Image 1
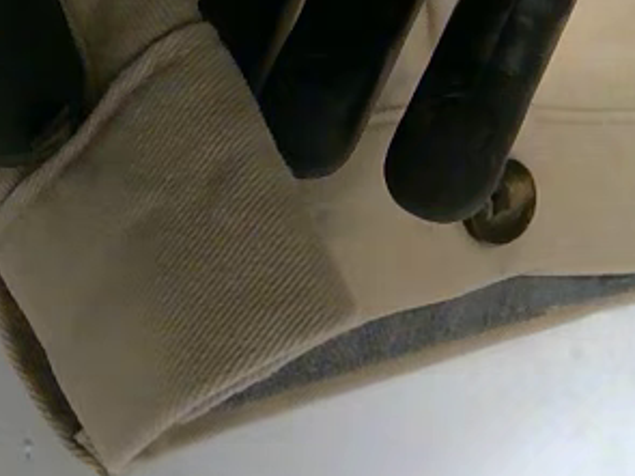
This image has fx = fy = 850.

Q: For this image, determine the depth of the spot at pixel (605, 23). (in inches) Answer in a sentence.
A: The estimated depth of the spot at pixel (605, 23) from the camera is 8.8 inches.
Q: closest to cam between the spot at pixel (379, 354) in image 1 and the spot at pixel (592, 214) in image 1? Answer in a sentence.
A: The spot at pixel (379, 354) in image 1 and the spot at pixel (592, 214) in image 1 differ in depth, and the closer of them is the spot at pixel (379, 354) in image 1.
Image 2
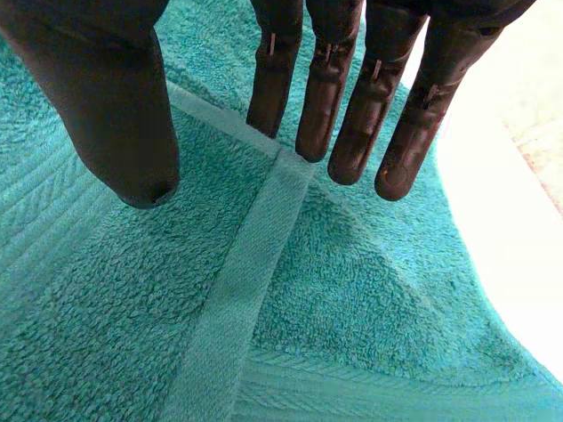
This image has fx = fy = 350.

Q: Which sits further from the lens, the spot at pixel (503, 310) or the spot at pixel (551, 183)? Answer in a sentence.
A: Of the spot at pixel (551, 183) and the spot at pixel (503, 310), the one sitting further away is the spot at pixel (551, 183).
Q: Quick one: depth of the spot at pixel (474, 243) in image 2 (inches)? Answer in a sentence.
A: The spot at pixel (474, 243) in image 2 has a depth from the camera of 11.5 inches.
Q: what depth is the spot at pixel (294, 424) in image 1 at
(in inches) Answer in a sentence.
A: From the lens, the spot at pixel (294, 424) in image 1 is about 6.6 inches away.
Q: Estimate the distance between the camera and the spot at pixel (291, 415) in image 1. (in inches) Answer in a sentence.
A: The depth of the spot at pixel (291, 415) in image 1 is 6.6 inches.
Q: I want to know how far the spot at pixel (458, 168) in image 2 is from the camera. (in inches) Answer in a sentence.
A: From where the picture was taken, the spot at pixel (458, 168) in image 2 is about 14.0 inches away.
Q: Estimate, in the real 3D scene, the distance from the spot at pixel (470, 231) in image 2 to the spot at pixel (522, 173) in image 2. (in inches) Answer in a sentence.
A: distance from the spot at pixel (470, 231) in image 2 to the spot at pixel (522, 173) in image 2 is roughly 10.4 inches
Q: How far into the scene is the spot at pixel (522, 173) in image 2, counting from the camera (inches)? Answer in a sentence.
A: Seen from the camera, the spot at pixel (522, 173) in image 2 lies at a depth of 19.2 inches.
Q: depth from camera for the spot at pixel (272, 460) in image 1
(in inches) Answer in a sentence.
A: The photo places the spot at pixel (272, 460) in image 1 at a depth of 6.4 inches.
